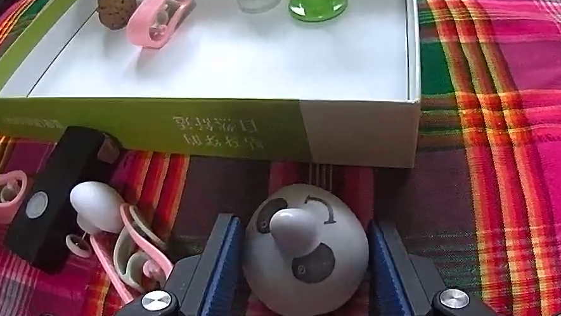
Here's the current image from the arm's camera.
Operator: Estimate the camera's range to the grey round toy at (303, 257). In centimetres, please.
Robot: about 10.5 cm
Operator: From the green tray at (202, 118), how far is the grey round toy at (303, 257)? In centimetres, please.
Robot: about 6.2 cm
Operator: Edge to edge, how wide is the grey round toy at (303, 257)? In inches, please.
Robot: about 1.5 in
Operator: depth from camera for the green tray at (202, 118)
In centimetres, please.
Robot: about 13.7 cm
